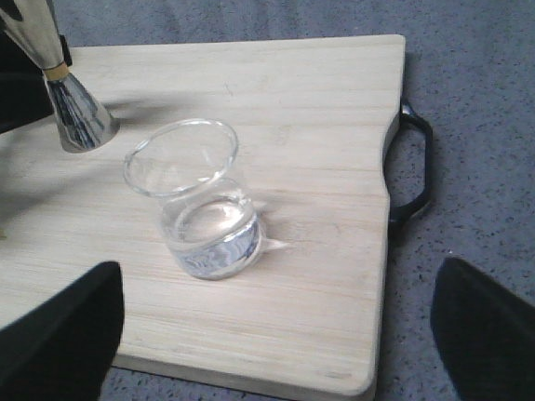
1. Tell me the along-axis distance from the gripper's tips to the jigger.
Approx. 16.3 centimeters.
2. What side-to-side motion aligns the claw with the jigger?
Left: 14.1 centimeters.
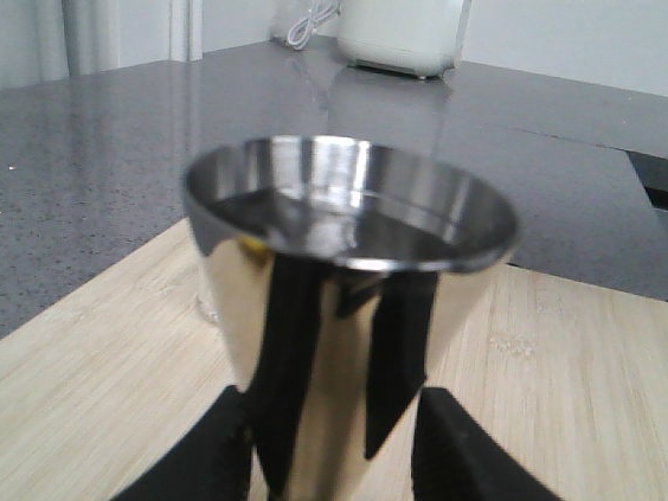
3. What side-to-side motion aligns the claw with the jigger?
Left: 0.1 centimeters.
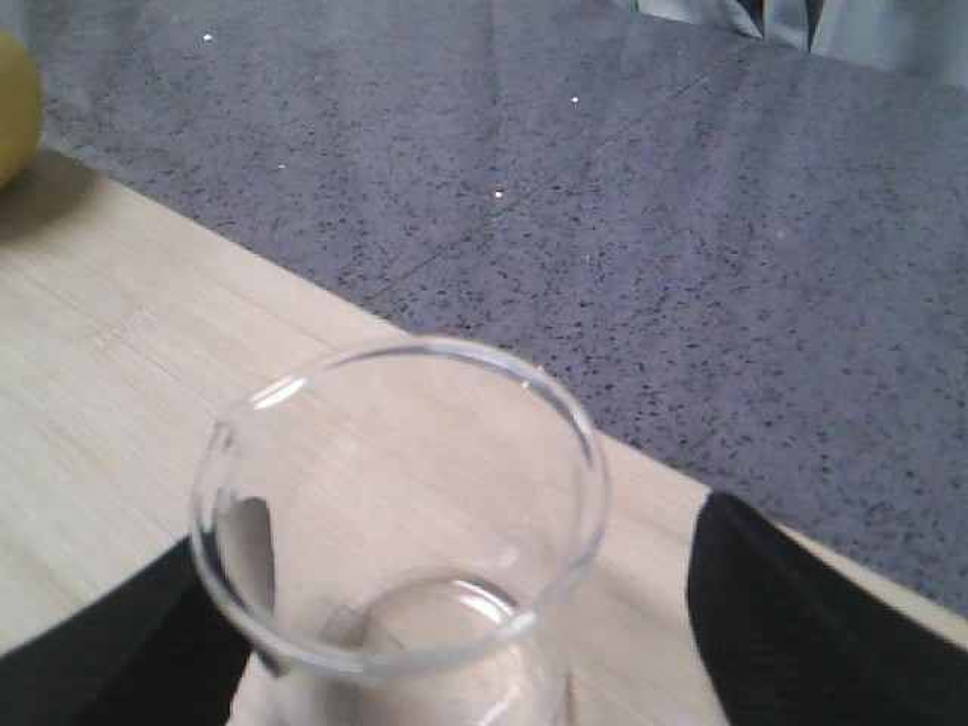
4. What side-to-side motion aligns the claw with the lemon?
Left: 14.5 centimeters.
